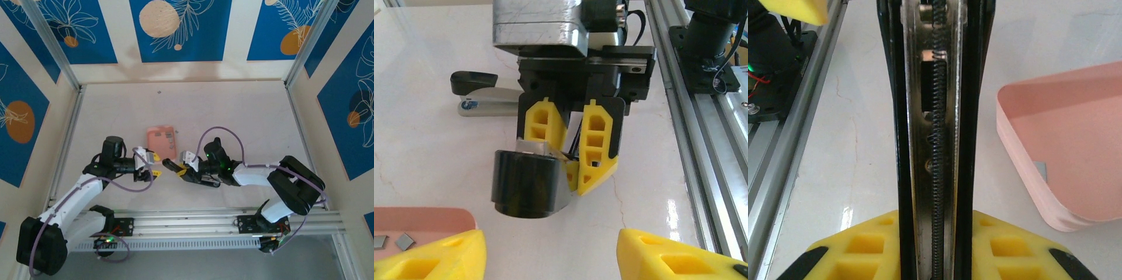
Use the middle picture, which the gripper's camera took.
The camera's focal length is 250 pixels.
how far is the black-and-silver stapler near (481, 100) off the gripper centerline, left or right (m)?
left: 0.100 m
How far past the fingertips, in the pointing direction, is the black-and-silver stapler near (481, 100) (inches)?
11.4 in
